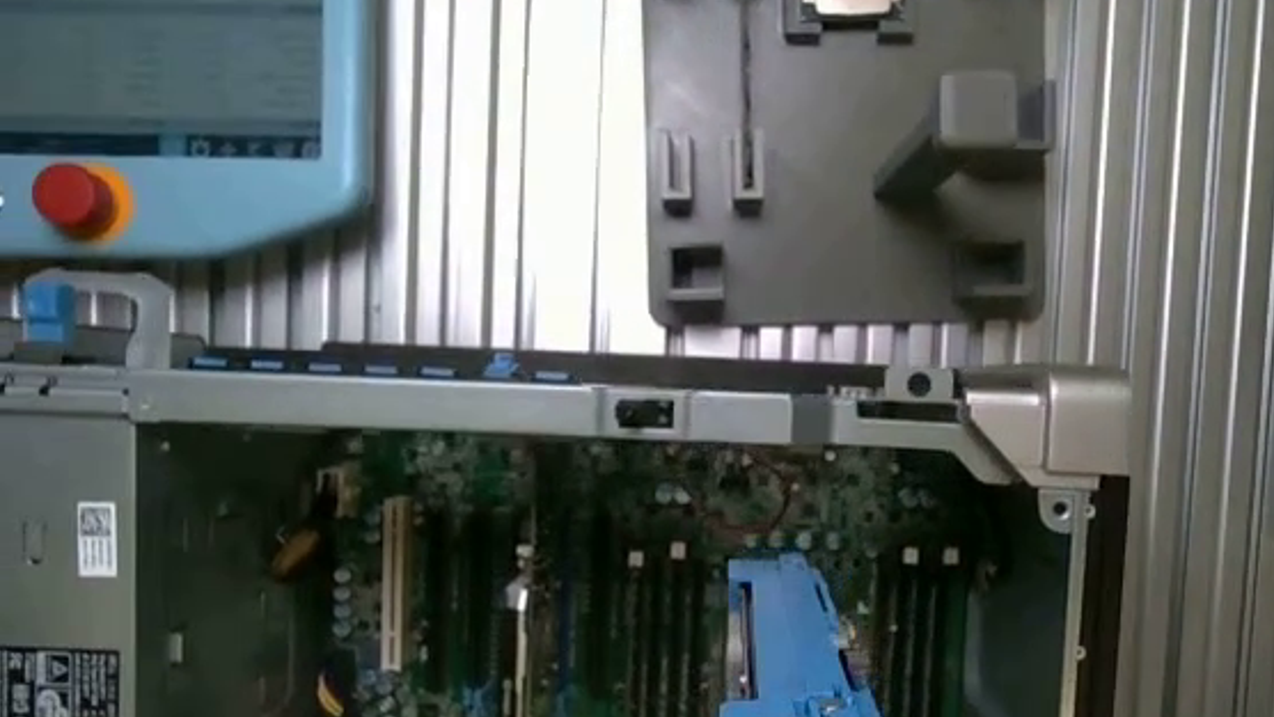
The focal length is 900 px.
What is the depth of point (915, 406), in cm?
32.3
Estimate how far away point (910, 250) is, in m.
0.467
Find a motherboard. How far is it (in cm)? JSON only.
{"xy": [528, 594], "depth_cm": 38.9}
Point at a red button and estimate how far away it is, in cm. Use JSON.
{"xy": [74, 200], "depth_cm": 40.1}
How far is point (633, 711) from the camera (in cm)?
46.1
